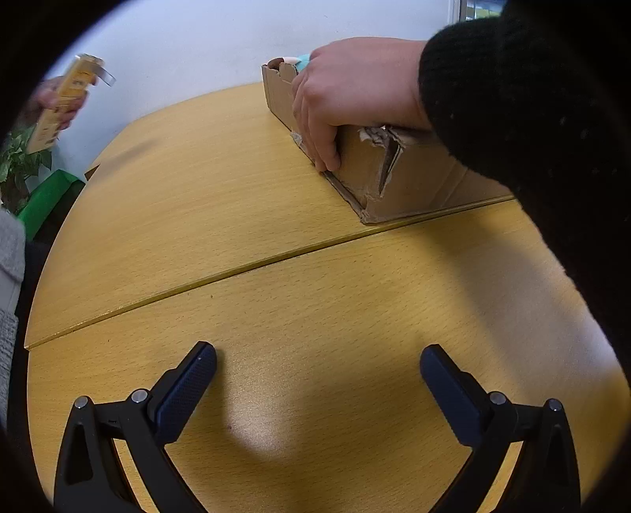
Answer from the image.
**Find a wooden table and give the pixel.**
(237, 244)

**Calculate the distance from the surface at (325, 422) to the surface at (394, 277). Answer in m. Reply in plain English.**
Measured in 3D, the distance from the surface at (325, 422) to the surface at (394, 277) is 0.095 meters.

